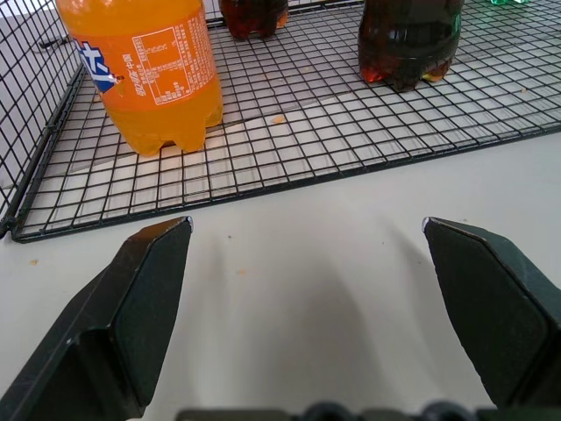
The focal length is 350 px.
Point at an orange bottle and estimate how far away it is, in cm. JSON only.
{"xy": [145, 50], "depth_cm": 16.1}
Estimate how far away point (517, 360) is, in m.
0.065
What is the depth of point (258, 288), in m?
0.138
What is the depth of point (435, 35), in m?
0.208
